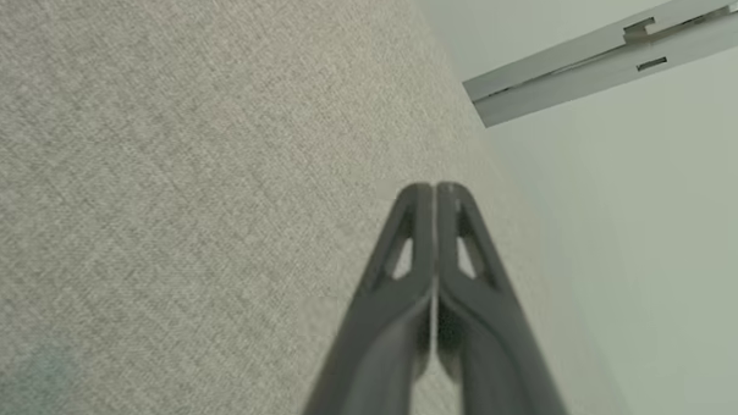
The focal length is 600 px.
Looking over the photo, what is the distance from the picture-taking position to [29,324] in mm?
149

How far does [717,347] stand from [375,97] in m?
0.882

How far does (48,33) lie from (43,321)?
7.8 centimetres

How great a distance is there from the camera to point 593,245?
859 millimetres

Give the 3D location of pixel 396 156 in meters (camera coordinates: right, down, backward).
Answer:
(0.016, -0.027, -0.305)

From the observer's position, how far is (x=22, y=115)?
6.17 inches

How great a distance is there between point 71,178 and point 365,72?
17.0cm

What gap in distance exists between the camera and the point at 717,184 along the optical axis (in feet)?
2.455

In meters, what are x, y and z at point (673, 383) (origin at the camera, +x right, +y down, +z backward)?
(0.527, 0.304, -0.994)

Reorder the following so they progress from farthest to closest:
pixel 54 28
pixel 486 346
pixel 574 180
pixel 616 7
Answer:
pixel 574 180
pixel 616 7
pixel 54 28
pixel 486 346

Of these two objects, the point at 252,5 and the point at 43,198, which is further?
the point at 252,5

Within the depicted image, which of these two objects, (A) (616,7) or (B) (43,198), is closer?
(B) (43,198)

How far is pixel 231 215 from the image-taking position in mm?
205

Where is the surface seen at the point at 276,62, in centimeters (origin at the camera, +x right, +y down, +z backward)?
(-3.7, -6.0, -24.4)

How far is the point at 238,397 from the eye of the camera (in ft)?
0.627

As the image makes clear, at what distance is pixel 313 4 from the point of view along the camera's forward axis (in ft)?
0.919

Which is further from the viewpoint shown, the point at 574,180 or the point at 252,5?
the point at 574,180

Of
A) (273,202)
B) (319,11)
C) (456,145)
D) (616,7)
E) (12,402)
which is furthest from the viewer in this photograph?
(616,7)

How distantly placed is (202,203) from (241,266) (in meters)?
0.025

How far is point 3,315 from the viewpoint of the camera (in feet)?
0.474

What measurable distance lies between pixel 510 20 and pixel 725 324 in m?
0.597

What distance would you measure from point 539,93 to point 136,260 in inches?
25.59

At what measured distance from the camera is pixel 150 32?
195 millimetres
